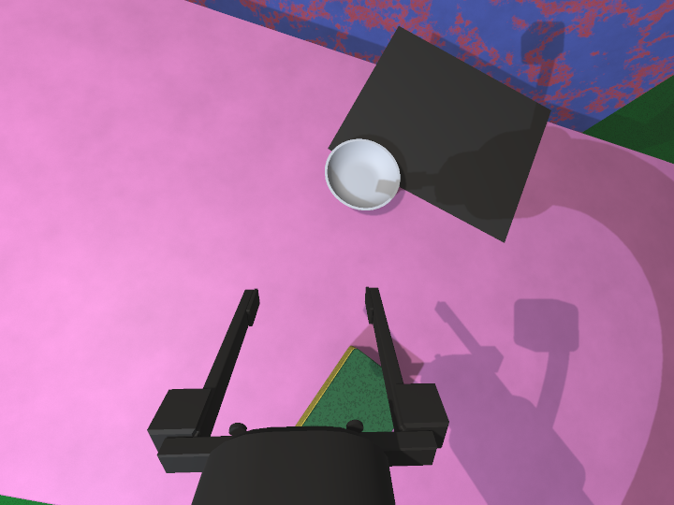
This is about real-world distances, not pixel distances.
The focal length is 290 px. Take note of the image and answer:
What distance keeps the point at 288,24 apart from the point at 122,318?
2.577ft

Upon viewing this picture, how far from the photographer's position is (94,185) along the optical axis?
322mm

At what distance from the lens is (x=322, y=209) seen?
0.35 m

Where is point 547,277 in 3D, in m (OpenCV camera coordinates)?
(0.271, 0.032, 0.379)

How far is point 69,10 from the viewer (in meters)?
0.36

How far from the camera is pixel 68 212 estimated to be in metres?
0.31

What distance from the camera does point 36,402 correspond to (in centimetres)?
27.5

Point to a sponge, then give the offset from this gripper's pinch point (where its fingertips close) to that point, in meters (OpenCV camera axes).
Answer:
(351,396), offset (0.028, 0.115, 0.115)

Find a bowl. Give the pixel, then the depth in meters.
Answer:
(362,174), 0.366 meters

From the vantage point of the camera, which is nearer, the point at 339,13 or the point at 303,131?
the point at 303,131

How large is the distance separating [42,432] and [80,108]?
33.8 centimetres

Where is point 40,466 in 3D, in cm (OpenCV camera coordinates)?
(-26.8, 19.3, 26.6)

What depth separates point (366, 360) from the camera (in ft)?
0.97

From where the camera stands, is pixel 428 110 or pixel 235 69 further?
pixel 428 110

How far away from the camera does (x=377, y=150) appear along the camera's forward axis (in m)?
0.36

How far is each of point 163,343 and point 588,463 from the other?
49.0cm

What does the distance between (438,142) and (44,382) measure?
50.9cm

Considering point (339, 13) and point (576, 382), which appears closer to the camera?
point (576, 382)

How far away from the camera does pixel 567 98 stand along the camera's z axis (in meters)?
0.75
